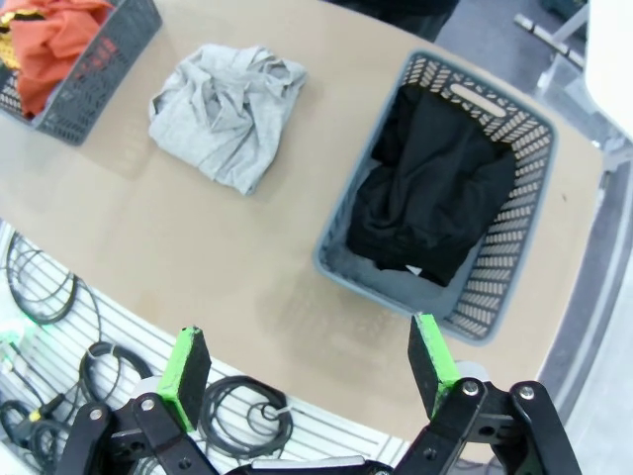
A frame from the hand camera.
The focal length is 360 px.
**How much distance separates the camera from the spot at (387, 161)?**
About 46.4 centimetres from the camera.

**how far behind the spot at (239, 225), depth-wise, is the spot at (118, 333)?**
13.4 centimetres.

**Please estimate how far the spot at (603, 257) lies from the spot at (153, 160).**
My estimate is 184.9 centimetres.

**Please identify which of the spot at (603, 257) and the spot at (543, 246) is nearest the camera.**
The spot at (543, 246) is closest.

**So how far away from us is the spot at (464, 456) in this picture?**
The spot at (464, 456) sits about 47.5 centimetres away.

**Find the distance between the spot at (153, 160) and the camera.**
I'd say 50.4 centimetres.

